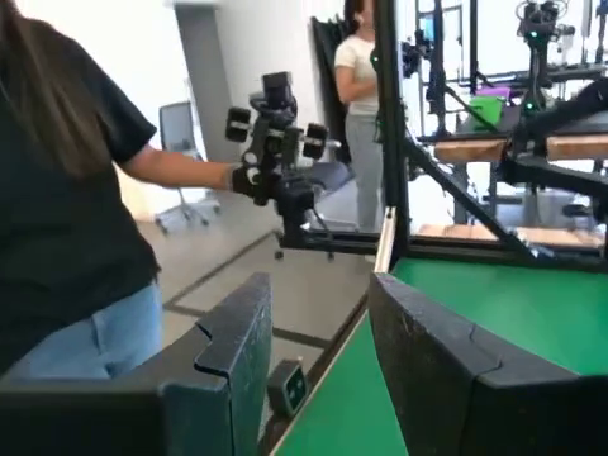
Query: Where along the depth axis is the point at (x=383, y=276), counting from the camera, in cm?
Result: 10
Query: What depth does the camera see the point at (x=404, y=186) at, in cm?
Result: 77
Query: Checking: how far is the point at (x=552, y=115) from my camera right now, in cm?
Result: 74
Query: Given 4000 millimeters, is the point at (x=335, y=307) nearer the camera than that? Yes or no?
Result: Yes.
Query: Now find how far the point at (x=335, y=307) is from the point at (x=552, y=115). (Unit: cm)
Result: 177
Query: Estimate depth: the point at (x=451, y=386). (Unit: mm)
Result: 66
